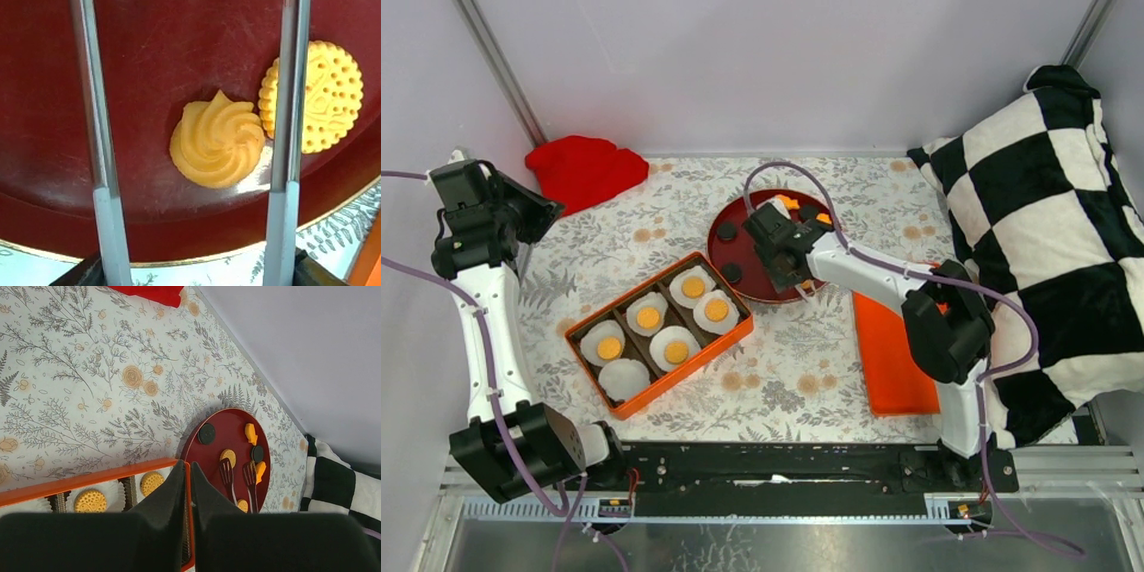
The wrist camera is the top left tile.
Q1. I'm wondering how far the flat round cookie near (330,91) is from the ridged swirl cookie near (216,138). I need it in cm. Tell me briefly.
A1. About 5cm apart.

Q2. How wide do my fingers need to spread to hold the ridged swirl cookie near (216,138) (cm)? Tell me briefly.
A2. Best guess: 4cm.

